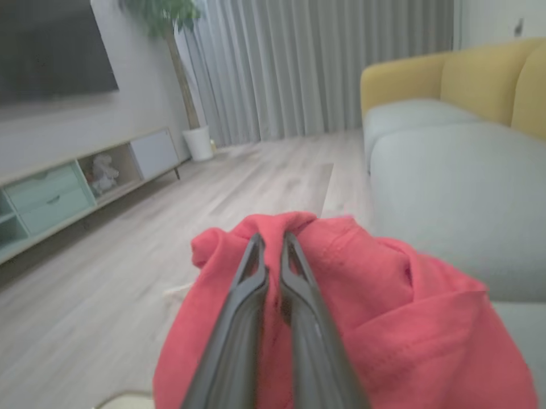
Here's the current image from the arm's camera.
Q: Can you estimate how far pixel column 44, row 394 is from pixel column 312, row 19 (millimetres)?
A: 3727
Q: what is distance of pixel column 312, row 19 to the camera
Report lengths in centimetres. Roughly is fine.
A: 315
